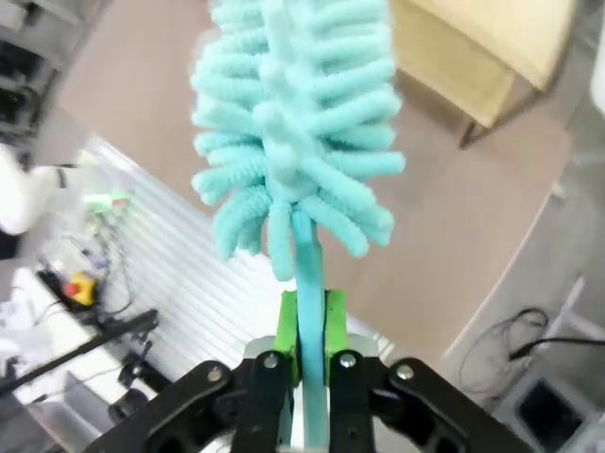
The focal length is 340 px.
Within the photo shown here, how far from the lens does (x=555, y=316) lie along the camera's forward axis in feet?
4.533

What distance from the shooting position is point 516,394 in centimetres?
134.3

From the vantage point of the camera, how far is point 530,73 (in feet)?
0.894

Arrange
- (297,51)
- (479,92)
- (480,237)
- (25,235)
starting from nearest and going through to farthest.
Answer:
(297,51) → (479,92) → (480,237) → (25,235)

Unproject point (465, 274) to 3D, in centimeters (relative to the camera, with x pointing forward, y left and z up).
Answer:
(62.6, -33.0, -8.5)

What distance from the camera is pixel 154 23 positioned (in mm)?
682

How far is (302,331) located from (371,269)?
554 millimetres

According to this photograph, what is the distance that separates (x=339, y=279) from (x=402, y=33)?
464mm

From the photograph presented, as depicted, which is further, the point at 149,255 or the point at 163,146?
the point at 149,255

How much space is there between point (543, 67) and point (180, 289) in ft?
2.958

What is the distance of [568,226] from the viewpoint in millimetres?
1337

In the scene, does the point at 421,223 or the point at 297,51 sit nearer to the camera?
the point at 297,51

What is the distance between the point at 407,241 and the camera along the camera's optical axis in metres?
0.638

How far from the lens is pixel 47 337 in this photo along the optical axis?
0.822 meters

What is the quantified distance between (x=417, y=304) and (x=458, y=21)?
1.708ft

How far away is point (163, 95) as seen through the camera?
69.1 centimetres

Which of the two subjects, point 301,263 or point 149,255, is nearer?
point 301,263

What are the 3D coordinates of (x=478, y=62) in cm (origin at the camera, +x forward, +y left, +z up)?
(43.9, -28.0, 26.8)

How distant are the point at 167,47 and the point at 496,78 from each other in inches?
27.54

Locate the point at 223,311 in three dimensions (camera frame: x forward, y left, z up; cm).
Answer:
(85.1, 20.1, -20.7)

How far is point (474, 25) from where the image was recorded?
277 mm

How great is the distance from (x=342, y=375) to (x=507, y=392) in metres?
1.887

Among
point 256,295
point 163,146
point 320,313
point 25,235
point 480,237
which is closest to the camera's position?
point 320,313
